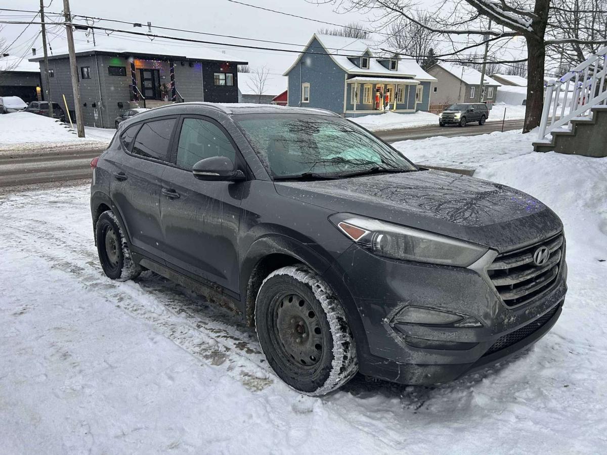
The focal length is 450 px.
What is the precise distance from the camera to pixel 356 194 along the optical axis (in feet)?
9.35

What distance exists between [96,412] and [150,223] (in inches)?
71.5

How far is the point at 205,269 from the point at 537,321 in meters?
2.38

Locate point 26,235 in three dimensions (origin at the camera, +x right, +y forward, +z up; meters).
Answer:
(-4.00, 6.55, -0.11)

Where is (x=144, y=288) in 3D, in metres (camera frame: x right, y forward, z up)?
(-1.65, 4.71, -0.63)

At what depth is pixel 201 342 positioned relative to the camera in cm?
358

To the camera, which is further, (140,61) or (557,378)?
(140,61)

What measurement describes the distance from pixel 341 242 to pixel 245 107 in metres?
1.81

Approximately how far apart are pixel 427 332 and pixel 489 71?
87.5 m

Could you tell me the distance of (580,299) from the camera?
430 cm

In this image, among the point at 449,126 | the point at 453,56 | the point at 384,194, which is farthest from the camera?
the point at 449,126

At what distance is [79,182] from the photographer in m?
11.5

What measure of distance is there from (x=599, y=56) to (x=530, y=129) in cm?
597

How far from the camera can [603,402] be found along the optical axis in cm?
279

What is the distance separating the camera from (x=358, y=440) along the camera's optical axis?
8.23 feet

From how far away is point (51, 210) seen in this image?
8.27m

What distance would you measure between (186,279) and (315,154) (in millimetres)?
1515

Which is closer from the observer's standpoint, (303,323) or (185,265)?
(303,323)

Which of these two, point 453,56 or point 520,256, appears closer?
point 520,256

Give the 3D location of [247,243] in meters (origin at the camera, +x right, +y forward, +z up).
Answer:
(-0.39, 3.14, -0.11)

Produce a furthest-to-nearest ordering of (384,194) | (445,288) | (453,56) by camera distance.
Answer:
(453,56)
(384,194)
(445,288)

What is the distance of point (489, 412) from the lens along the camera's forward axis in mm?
2717

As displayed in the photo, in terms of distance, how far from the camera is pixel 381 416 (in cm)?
273
